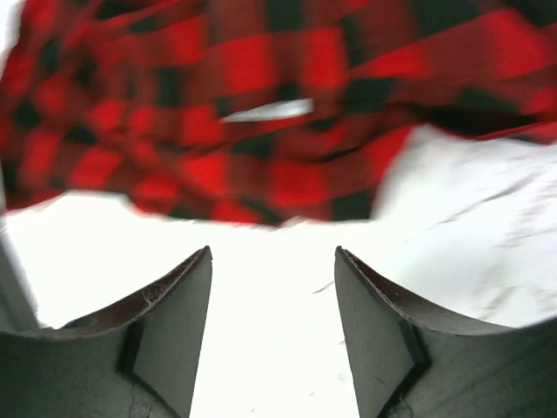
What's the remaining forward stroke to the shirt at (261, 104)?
0.171 metres
